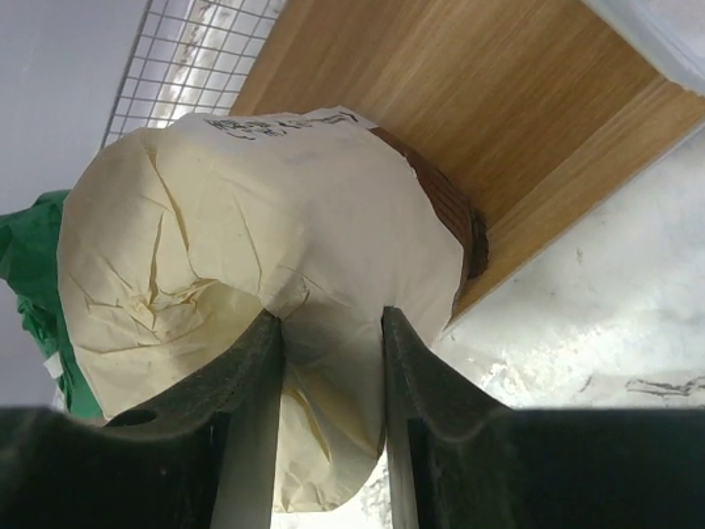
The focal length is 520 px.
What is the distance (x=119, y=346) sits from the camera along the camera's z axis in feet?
0.511

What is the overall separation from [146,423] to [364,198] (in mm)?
93

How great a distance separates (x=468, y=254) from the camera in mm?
205

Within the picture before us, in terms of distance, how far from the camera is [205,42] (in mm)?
324

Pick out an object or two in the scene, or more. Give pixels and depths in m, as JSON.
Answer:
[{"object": "shelf board", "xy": [459, 55], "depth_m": 0.211}, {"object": "cream roll", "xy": [223, 238], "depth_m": 0.132}]

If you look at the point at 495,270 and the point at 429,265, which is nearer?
the point at 429,265

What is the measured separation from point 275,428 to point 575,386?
153mm

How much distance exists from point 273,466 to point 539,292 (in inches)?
5.94

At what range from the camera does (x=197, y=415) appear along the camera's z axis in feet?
0.253

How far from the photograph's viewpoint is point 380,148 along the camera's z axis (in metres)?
0.174

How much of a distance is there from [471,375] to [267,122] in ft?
0.512

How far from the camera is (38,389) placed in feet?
2.288

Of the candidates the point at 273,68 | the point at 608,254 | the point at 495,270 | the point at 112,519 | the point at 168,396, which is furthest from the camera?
the point at 273,68

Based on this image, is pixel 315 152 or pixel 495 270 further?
pixel 495 270

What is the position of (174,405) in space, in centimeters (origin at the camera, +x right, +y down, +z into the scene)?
(-2.8, 2.2, 8.2)

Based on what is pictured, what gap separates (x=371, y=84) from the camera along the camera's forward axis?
0.245m

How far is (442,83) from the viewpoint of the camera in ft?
0.718

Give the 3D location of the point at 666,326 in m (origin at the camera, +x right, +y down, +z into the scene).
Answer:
(0.115, 0.023, 0.185)
